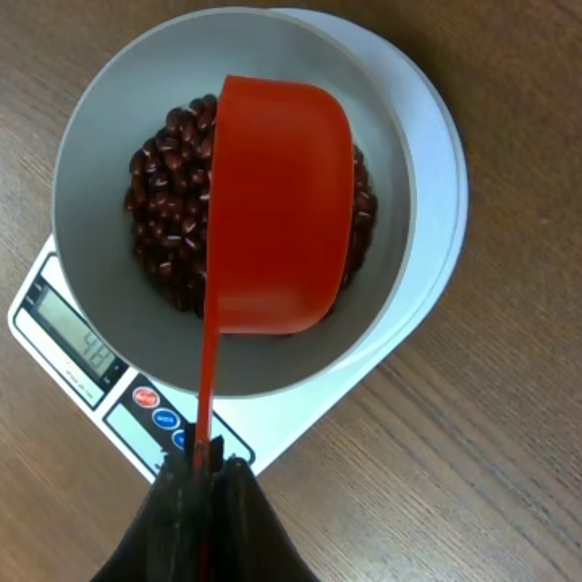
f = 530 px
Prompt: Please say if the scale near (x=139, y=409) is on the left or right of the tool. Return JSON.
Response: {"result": "left"}

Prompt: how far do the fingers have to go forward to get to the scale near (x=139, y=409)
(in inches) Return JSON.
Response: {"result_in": 5.6}

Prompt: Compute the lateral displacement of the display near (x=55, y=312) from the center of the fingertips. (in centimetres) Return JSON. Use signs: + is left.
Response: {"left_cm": 8.4}

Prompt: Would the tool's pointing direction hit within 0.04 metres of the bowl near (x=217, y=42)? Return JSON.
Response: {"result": false}

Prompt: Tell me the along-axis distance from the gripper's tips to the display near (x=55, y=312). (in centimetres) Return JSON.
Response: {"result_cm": 17.0}

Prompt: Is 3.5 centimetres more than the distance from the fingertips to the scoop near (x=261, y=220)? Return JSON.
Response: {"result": false}

